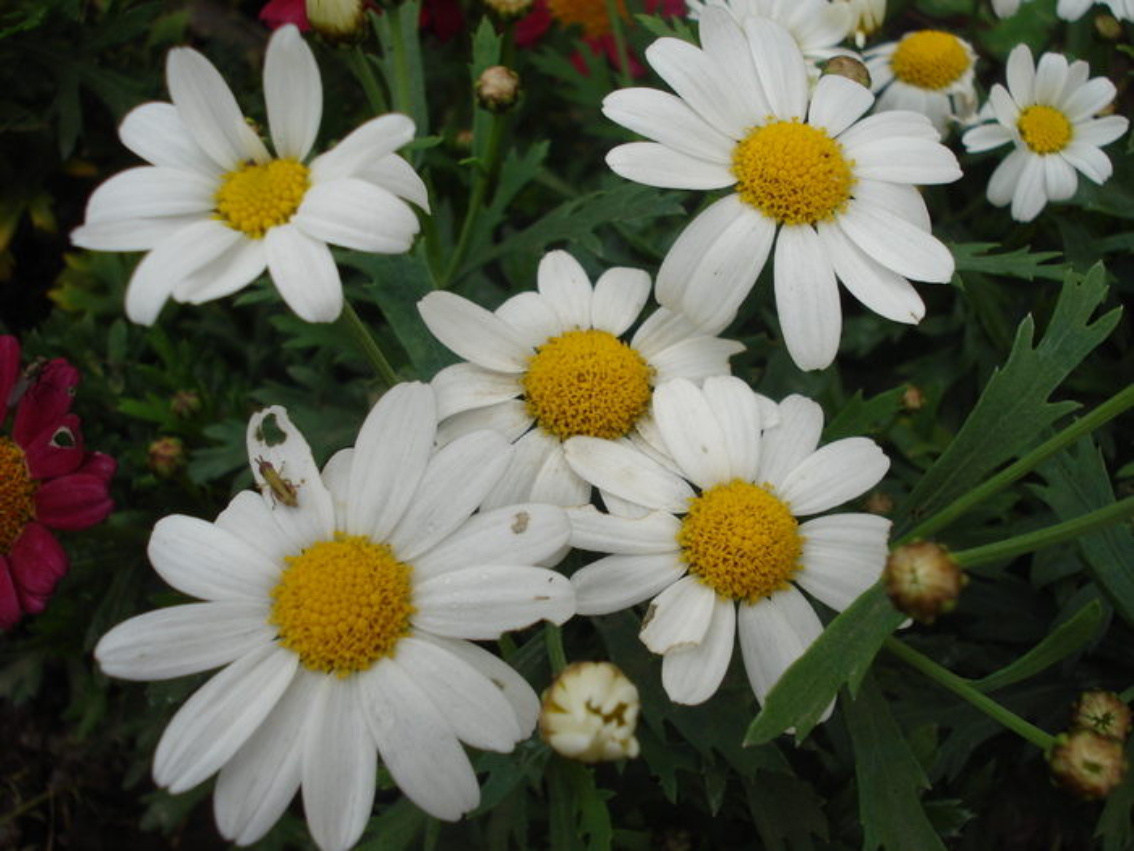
**Question:** Depth-wise, which is further back, the white daisy flower @ column 250, row 192 or the green stem @ column 475, row 200?
**Answer:** the green stem

**Question:** Give the depth of the green leaf @ column 1014, row 399 relative to the camera.
**Answer:** 15.3 cm

**Question:** For my lab report, what is the width of the green stem @ column 475, row 200?
**Answer:** 0.2 cm

**Question:** Guess how far the leaf stem @ column 969, row 694 is from the lens.
**Answer:** 14.7 cm

